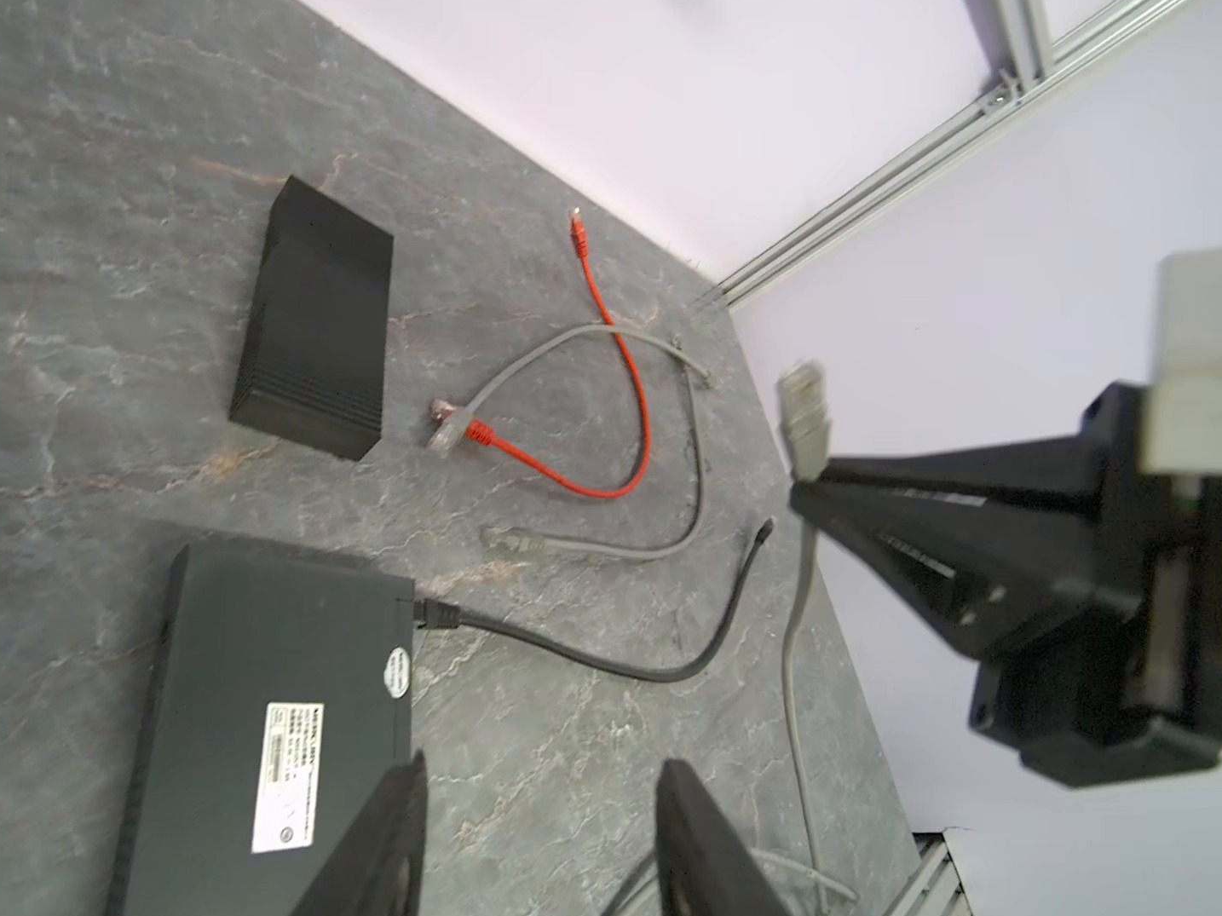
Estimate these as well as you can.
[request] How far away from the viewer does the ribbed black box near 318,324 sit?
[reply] That's 29.7 cm.
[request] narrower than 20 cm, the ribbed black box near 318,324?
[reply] yes
